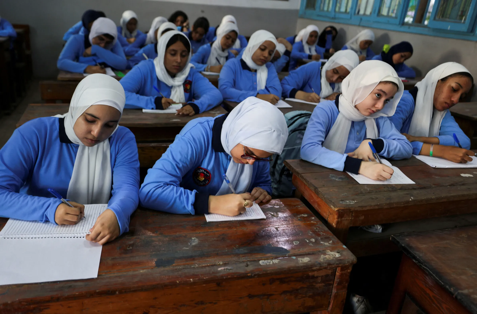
- the blue school uniform sweater at pixel (193,170) camera depth: 5.4 ft
- lens-to-lined paper at pixel (243,216) distance: 4.9 ft
- 3D distance between the eyeglasses at pixel (254,157) and the blue school uniform sweater at pixel (193,170): 0.9 ft
- farther item, the spot at pixel (191,268) vs the girl wearing eyeglasses at pixel (215,159): the girl wearing eyeglasses at pixel (215,159)
- the eyeglasses at pixel (254,157) depth value: 4.9 ft
- the spot at pixel (28,176) depth from viewpoint: 4.9 ft
- excess range of the spot at pixel (253,224) relative to the spot at pixel (23,250): 0.8 ft
